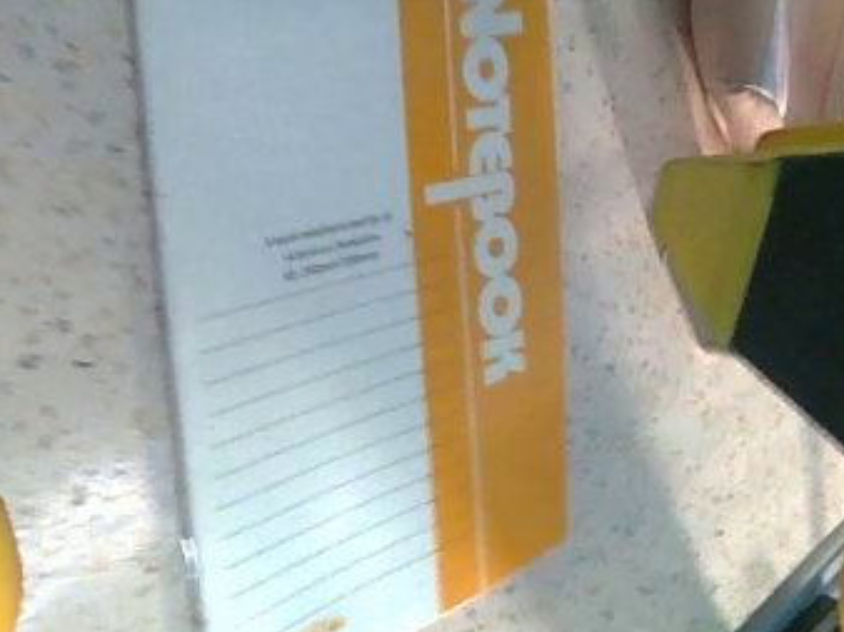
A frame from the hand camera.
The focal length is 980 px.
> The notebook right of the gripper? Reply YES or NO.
NO
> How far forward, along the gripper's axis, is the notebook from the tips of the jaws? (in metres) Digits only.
0.152
